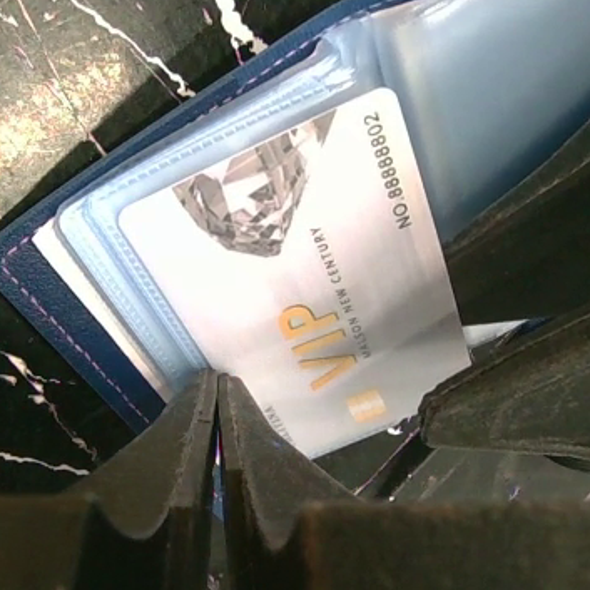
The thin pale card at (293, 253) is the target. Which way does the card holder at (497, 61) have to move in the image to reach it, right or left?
left

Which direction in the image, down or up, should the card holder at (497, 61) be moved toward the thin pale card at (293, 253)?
down

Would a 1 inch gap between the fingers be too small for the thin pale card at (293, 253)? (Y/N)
Y

